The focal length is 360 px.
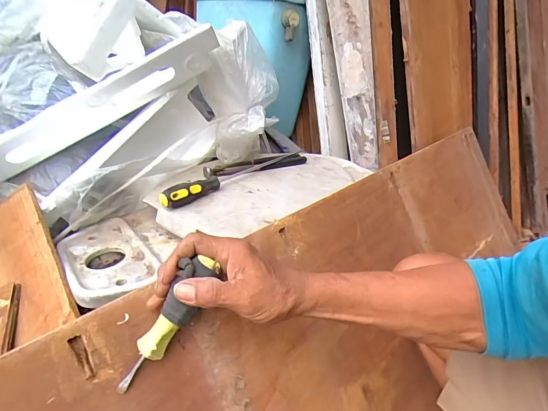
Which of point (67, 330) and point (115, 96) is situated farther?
point (115, 96)

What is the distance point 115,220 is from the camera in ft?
1.977

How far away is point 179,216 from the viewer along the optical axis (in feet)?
1.758

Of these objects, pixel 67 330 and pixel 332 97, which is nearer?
pixel 67 330

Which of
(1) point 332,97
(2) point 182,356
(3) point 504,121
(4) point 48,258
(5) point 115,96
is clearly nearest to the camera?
(2) point 182,356

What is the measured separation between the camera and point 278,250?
45.8cm

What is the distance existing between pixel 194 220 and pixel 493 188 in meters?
0.749

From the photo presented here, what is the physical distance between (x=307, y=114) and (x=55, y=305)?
2.997 ft

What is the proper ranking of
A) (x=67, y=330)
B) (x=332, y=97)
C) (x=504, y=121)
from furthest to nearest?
1. (x=504, y=121)
2. (x=332, y=97)
3. (x=67, y=330)

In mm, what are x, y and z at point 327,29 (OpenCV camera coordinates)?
(141, -459, 931)

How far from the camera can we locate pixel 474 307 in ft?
1.117

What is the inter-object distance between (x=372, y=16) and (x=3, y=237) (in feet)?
2.622

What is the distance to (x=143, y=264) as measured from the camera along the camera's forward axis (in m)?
0.504

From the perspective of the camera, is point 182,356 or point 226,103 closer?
point 182,356

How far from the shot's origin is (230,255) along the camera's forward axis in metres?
0.338

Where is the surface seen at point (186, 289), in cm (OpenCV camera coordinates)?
(-7.8, 7.5, 32.1)

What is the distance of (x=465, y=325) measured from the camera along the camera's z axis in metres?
0.346

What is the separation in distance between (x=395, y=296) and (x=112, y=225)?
0.463 meters

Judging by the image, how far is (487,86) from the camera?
1.157 metres

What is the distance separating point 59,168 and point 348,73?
0.668 m

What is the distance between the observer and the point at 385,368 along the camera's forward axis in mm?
524

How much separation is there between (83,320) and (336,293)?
9.37 inches

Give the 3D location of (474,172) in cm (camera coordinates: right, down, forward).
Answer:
(47.6, -7.9, 84.6)
